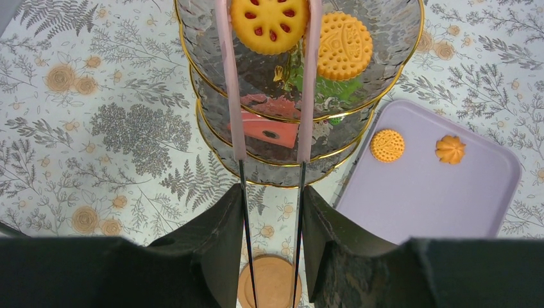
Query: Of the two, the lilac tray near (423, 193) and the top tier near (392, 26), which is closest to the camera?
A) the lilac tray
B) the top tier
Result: B) the top tier
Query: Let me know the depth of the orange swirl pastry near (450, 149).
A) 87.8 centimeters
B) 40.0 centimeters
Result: B) 40.0 centimeters
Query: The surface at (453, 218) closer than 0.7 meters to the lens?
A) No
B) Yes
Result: B) Yes
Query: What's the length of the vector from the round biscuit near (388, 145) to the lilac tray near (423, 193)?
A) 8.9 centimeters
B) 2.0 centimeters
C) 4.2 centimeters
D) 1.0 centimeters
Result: A) 8.9 centimeters
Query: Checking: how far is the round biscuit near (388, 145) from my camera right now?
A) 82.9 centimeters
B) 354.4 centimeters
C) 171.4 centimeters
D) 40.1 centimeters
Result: D) 40.1 centimeters
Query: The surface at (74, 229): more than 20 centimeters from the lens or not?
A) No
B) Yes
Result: B) Yes
